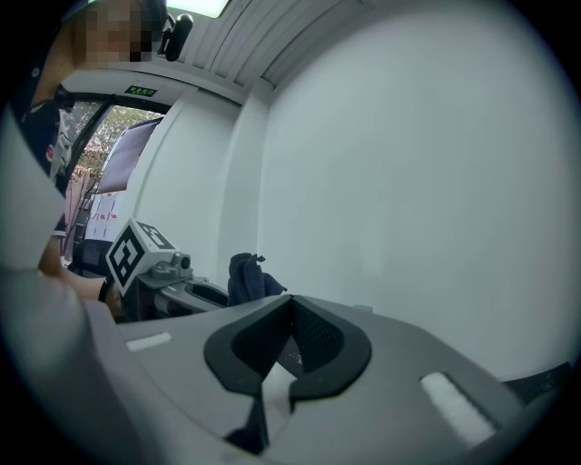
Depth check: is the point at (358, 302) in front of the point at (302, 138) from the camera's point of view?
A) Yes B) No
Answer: A)
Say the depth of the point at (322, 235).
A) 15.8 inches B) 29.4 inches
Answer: A)
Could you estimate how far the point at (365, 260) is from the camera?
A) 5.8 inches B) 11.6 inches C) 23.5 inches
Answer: B)
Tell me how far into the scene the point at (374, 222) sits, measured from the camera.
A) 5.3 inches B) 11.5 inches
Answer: B)
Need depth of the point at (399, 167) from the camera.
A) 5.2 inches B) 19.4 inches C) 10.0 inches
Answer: C)
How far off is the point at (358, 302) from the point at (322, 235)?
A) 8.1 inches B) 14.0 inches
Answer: A)
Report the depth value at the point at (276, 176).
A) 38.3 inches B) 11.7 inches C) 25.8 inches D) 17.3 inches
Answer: C)
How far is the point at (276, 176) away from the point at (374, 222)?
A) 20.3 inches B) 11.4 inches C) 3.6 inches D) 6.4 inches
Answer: A)
